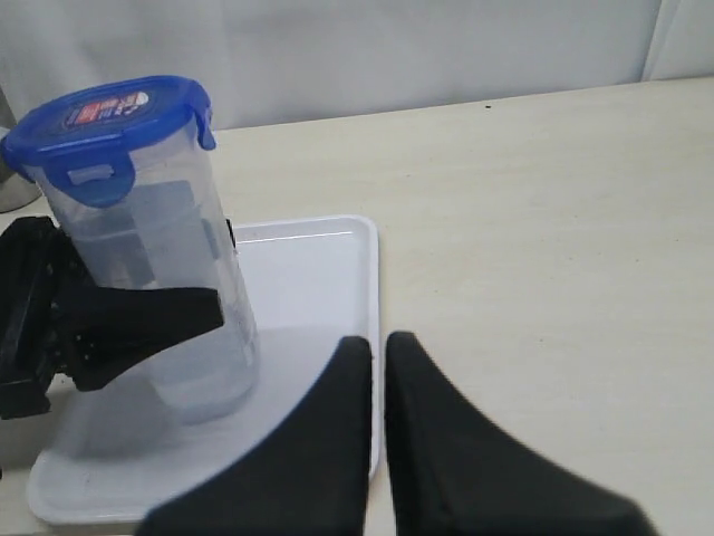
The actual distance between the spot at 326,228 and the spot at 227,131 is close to 28 centimeters.
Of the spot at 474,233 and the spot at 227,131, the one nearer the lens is the spot at 474,233.
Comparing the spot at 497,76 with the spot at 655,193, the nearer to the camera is the spot at 655,193.
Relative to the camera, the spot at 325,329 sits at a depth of 38 centimeters.
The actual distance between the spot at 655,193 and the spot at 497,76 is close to 25 centimeters.
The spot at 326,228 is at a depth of 48 centimeters.
